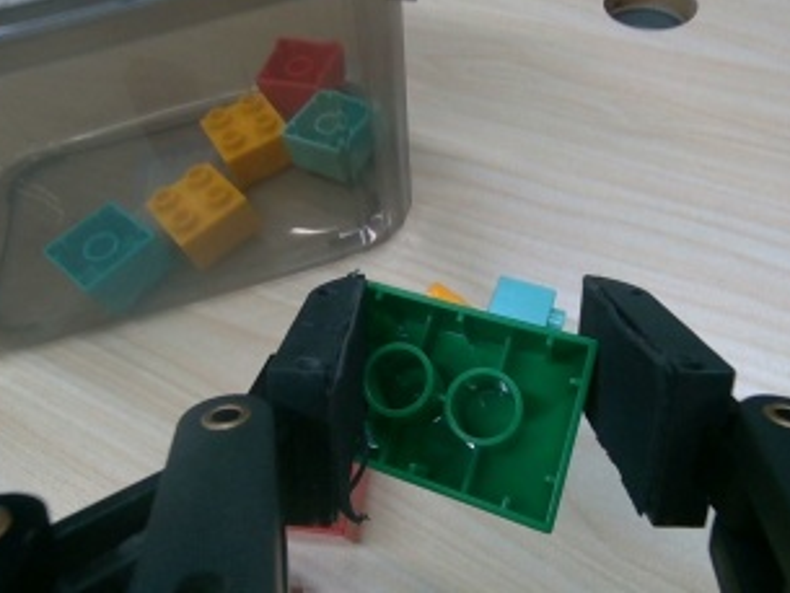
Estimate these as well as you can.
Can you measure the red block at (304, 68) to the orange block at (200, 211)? about 6.4 centimeters
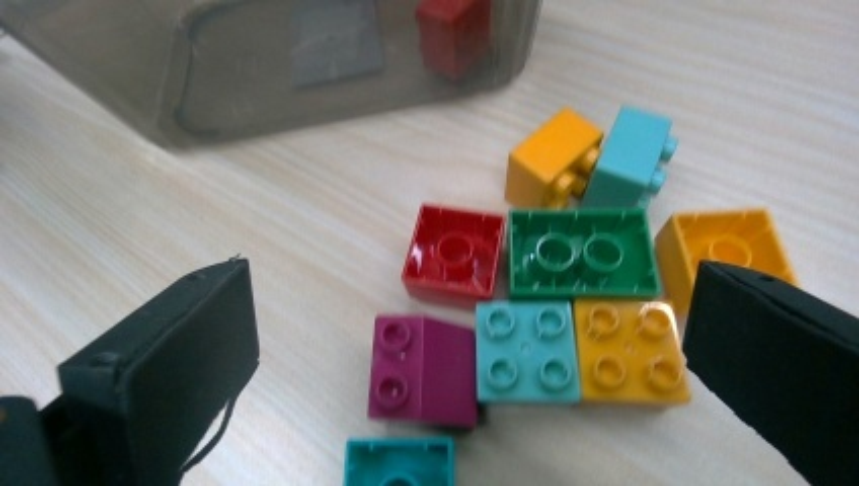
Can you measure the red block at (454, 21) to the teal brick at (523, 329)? about 12.1 centimeters
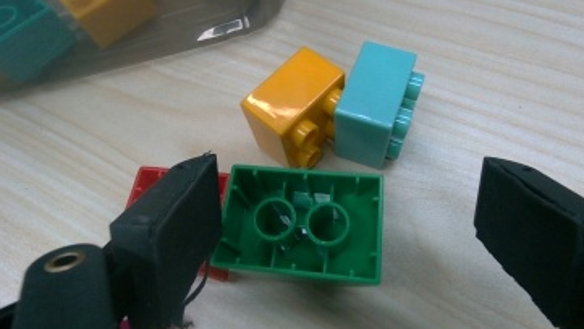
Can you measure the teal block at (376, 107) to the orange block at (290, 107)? about 2.7 centimeters
